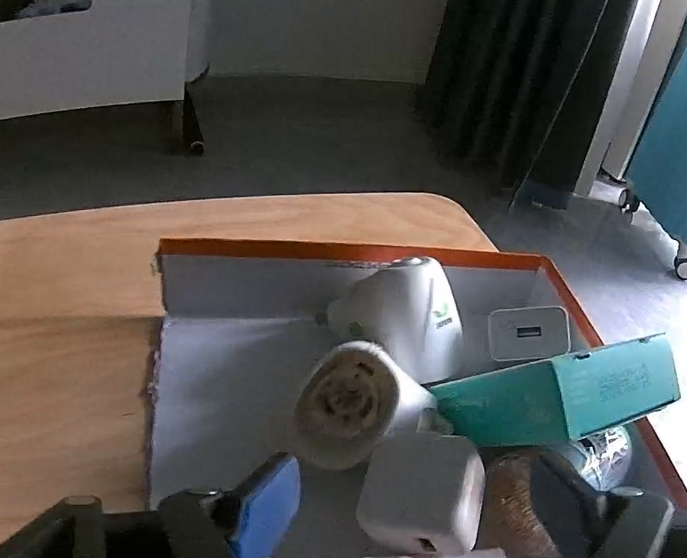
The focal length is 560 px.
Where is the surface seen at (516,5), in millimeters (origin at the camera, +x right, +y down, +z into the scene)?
(367, -629, 1120)

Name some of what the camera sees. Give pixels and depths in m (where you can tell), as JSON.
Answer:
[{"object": "short white cylinder", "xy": [348, 406], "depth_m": 0.217}, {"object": "white charger", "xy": [421, 493], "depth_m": 0.186}, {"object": "orange-rimmed box", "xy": [577, 304]}, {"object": "teal carton", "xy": [558, 398], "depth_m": 0.176}]

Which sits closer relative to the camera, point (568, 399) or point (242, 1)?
point (568, 399)

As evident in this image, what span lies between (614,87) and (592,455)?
1.16m

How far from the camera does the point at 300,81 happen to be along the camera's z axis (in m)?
1.53

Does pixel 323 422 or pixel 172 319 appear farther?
pixel 172 319

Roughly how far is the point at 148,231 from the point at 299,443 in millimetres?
206

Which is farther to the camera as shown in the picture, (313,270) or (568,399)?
(313,270)

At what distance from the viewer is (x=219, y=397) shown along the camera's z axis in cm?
25.7

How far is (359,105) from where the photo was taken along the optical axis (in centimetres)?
156.9

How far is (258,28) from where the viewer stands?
1.41 metres

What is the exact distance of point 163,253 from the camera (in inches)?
10.91

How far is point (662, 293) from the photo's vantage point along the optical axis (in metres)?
1.10

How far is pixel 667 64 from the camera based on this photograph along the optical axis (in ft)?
4.19

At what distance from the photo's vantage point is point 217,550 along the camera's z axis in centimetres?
7.7

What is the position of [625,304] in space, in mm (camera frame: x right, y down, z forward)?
(570, 44, 1039)

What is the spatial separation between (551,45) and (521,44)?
0.09 metres

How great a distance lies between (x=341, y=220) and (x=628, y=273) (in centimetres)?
97.5
